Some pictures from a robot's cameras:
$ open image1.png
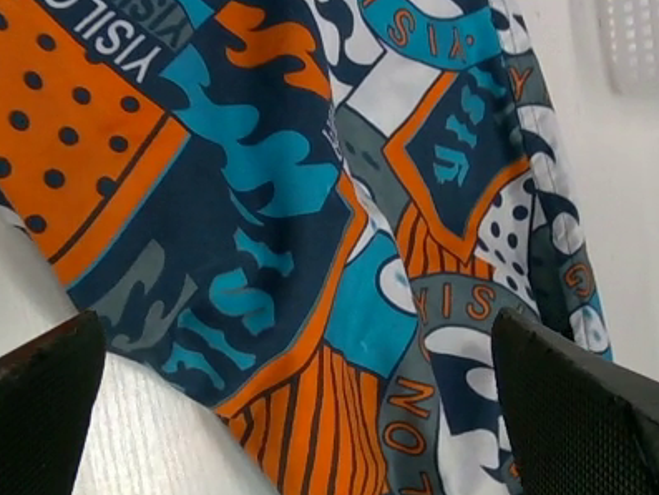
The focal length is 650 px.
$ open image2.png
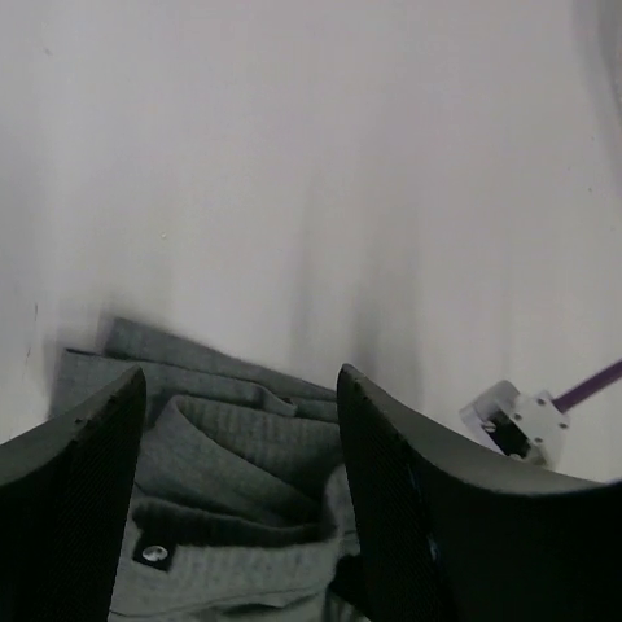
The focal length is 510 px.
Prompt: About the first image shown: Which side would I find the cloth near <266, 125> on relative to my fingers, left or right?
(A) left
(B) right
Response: (A) left

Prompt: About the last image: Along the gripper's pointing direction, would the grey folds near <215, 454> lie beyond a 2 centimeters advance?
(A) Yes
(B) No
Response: (A) Yes

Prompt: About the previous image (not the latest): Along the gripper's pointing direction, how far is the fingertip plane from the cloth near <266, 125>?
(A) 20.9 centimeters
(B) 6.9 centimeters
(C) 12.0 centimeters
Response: (C) 12.0 centimeters

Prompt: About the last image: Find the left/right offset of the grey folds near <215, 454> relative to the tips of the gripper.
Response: 1.4 centimeters to the left

